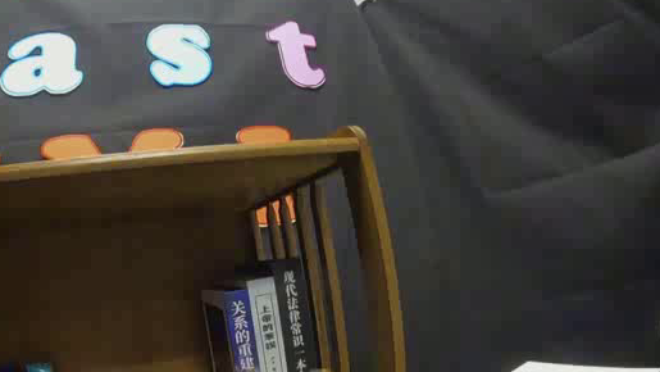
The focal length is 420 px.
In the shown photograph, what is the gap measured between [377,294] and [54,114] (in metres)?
1.110

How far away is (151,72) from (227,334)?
3.602 ft

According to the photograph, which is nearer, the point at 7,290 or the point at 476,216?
the point at 7,290

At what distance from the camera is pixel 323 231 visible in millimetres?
538

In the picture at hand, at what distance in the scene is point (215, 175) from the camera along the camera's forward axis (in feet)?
1.422

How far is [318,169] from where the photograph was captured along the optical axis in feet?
1.670

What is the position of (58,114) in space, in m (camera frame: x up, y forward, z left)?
(0.261, 1.035, 0.779)

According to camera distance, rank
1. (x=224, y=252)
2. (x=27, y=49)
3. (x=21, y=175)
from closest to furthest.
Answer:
(x=21, y=175), (x=224, y=252), (x=27, y=49)

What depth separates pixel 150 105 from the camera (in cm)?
120.9

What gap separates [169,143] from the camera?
3.930ft

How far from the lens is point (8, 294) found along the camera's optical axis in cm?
52.0

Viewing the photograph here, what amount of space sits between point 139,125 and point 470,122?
1.138 meters

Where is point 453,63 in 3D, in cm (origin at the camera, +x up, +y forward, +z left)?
(54.5, 156.4, -51.4)

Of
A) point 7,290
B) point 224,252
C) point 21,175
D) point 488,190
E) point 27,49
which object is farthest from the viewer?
point 488,190

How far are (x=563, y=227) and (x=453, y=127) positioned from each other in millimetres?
608

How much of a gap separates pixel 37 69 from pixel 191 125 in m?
0.548

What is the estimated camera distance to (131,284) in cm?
63.8

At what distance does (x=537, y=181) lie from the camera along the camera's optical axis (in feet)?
4.059

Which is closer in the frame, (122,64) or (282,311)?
(282,311)

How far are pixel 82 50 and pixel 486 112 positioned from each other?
4.594 feet

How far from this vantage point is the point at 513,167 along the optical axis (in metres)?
1.321

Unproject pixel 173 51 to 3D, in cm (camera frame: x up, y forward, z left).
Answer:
(54.7, 132.5, 51.2)

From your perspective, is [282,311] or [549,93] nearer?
[282,311]
